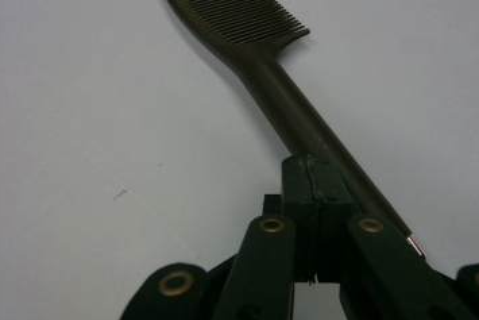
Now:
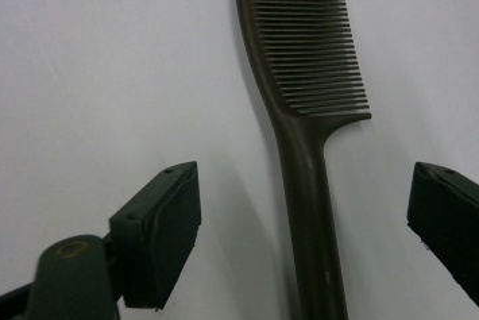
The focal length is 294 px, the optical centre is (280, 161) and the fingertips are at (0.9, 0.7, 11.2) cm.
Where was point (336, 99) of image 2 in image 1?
[272, 27]
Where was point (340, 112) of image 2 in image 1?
[279, 33]
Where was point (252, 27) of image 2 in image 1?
[181, 5]
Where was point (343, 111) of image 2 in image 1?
[282, 32]
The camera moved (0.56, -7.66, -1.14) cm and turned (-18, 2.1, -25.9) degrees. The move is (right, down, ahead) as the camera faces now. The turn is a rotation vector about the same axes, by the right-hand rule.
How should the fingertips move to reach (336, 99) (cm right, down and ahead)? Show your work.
Same point in image 1: (272, 27)
Lens distortion: small
Corrected for the turn = (272, 27) rotated by (18, -2.1, 25.9) degrees = (355, -94)
Shift in y = -94 - 99 = -193 px
Pixels from centre = -94 - 161 = -255 px
Depth = (focal length * move down - pixels from centre * move ahead) / shift = (294 * (-7.66) - (-255) * (-1.14)) / (-193) = (-2252.04 - 290.7) / (-193) = -2542.74 / (-193) = 13.2 cm
Right of the camera = (x - centre x) * depth / focal length = (336 - 280) * 13.2 / 294 = 2.5 cm
Down from the camera = (y - centre y) * depth / focal length = (99 - 161) * 13.2 / 294 = -2.8 cm
Offset = (right, down, depth) - fingertips = (2.5, -2.8, 13.2) - (0.9, 0.7, 11.2) = (1.6, -3.5, 2.0) cm
Would the fingertips close on that exact spot? no
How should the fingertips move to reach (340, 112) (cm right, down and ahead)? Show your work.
Same point in image 1: (279, 33)
Lens distortion: small
Corrected for the turn = (279, 33) rotated by (18, -2.1, 25.9) degrees = (359, -81)
Shift in y = -81 - 112 = -193 px
Pixels from centre = -81 - 161 = -242 px
Depth = (focal length * move down - pixels from centre * move ahead) / shift = (294 * (-7.66) - (-242) * (-1.14)) / (-193) = (-2252.04 - 275.88) / (-193) = -2527.92 / (-193) = 13.1 cm
Right of the camera = (x - centre x) * depth / focal length = (340 - 280) * 13.1 / 294 = 2.7 cm
Down from the camera = (y - centre y) * depth / focal length = (112 - 161) * 13.1 / 294 = -2.2 cm
Offset = (right, down, depth) - fingertips = (2.7, -2.2, 13.1) - (0.9, 0.7, 11.2) = (1.8, -2.9, 1.9) cm
Would the fingertips close on that exact spot? no
